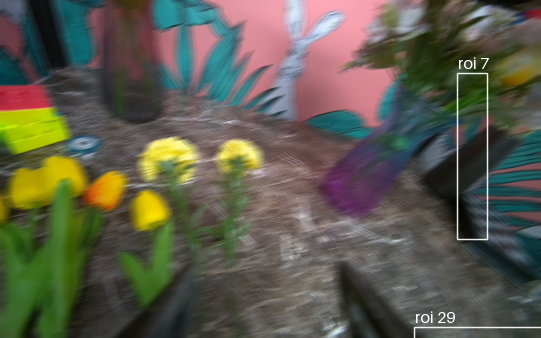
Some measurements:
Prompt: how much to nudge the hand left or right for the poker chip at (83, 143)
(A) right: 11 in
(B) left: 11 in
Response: B

